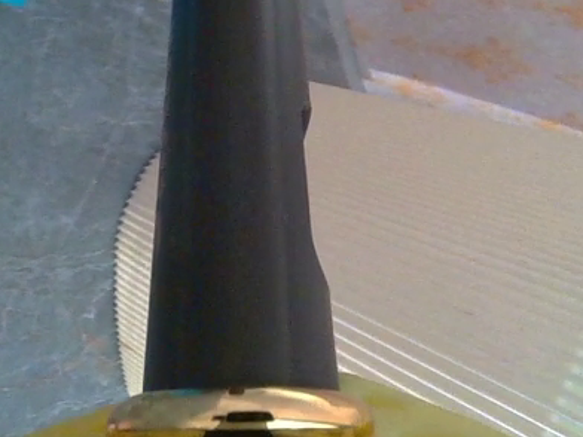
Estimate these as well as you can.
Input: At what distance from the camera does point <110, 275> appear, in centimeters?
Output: It's roughly 29.3 cm from the lens.
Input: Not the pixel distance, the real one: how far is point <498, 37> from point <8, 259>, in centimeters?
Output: 35.2 cm or so.
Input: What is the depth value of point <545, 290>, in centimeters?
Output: Looks like 21.5 cm.
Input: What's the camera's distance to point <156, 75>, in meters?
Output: Its depth is about 0.265 m.
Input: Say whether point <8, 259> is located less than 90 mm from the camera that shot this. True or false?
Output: false
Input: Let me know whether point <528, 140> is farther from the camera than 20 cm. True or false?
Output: true
